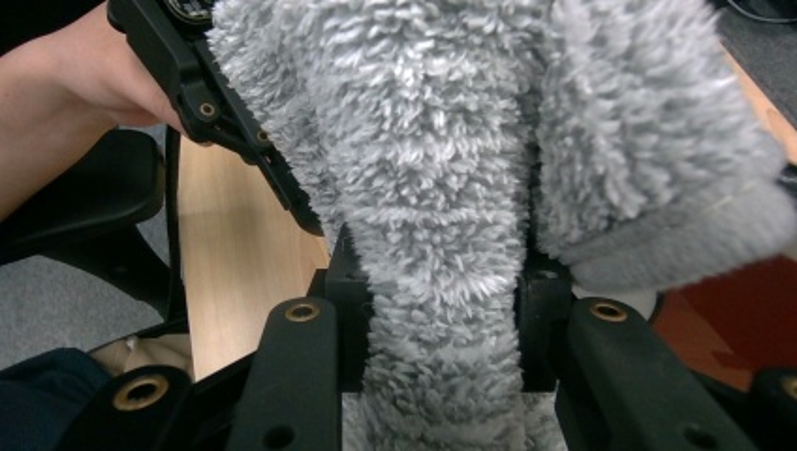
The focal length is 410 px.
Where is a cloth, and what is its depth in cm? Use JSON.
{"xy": [442, 141], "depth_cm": 6.7}
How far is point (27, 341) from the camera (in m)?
1.047
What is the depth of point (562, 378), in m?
0.073
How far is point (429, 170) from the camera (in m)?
0.068
